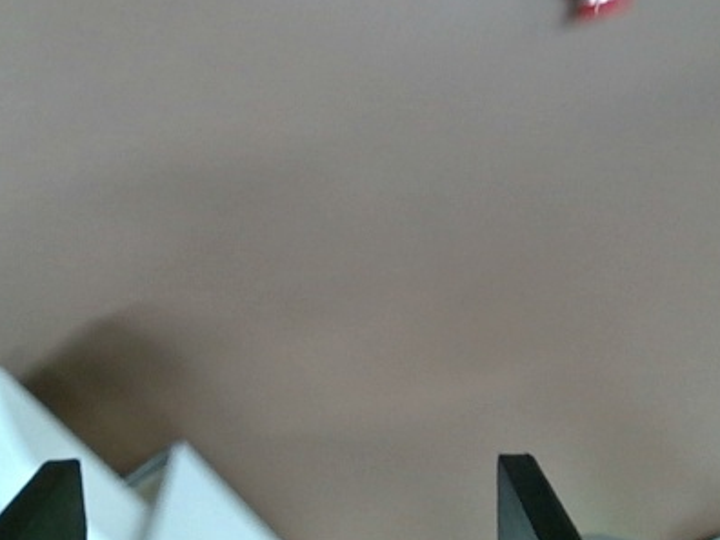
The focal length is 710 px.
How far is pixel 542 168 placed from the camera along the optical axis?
0.52 m

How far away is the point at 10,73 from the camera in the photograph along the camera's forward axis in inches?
18.39

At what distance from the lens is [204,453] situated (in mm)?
578

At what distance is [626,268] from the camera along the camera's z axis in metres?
0.56

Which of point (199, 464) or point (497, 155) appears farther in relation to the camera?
point (199, 464)

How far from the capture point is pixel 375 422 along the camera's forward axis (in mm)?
583

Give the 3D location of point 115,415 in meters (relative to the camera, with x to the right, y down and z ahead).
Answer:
(-0.194, 0.115, 0.560)

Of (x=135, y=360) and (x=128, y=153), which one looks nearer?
(x=128, y=153)

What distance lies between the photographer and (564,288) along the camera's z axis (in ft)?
1.83

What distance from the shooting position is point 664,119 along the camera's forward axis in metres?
0.52

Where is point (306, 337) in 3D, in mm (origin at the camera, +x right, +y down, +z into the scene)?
(-42, 51, 552)

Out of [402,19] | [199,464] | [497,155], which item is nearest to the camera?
[402,19]

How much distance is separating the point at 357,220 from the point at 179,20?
190mm

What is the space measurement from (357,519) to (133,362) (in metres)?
0.23

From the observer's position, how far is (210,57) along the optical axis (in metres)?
0.48

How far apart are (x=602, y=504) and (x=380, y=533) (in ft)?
0.64

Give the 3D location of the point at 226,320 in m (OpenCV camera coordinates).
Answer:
(-0.103, 0.038, 0.542)

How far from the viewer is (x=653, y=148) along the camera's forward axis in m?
0.53

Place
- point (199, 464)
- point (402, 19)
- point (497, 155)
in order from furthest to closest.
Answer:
point (199, 464) > point (497, 155) > point (402, 19)

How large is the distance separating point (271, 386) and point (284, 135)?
0.20 metres

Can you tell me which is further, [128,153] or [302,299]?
[302,299]

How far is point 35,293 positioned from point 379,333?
0.26m

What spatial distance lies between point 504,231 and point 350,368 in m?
0.16
